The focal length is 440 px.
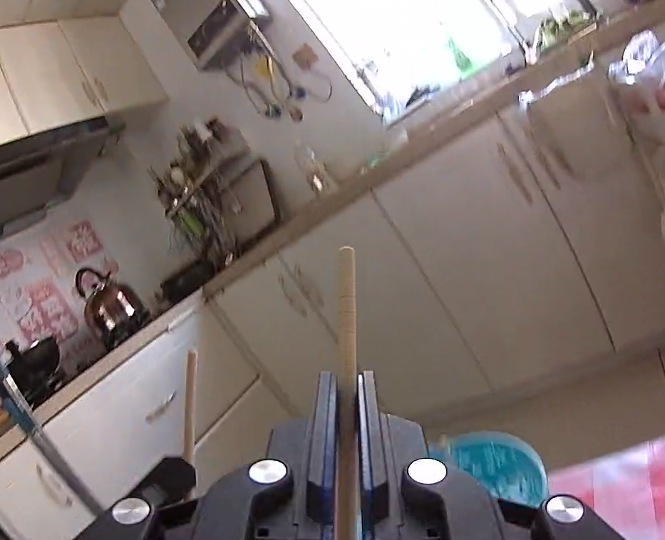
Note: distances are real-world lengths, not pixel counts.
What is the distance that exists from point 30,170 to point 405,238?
133.5cm

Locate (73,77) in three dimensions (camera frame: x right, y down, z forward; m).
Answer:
(-1.120, -0.834, 1.521)

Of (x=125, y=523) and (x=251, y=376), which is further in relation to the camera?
(x=251, y=376)

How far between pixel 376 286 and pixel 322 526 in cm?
112.1

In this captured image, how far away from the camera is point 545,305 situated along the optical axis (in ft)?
3.234

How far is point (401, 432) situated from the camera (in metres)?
0.095

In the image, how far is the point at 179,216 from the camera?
192.7 cm

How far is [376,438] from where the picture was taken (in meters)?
0.092

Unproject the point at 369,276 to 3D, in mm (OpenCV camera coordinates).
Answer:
(99, 16, 1177)

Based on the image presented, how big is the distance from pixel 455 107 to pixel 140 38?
1.573 m

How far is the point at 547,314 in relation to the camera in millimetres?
993

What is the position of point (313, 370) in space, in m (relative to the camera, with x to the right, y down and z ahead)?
(-0.062, 0.330, 1.423)

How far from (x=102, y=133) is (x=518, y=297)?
1536mm

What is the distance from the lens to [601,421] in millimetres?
861

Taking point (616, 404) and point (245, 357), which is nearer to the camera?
point (616, 404)

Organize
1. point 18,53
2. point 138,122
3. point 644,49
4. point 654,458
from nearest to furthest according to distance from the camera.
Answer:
point 654,458
point 644,49
point 18,53
point 138,122

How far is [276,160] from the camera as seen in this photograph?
1758 millimetres

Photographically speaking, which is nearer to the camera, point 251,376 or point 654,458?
point 654,458

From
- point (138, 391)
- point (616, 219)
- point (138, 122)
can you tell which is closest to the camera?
point (616, 219)

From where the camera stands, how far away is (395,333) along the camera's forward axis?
4.017 feet

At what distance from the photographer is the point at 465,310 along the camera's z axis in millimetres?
1095

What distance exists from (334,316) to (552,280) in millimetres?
625

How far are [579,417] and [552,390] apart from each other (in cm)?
15.1
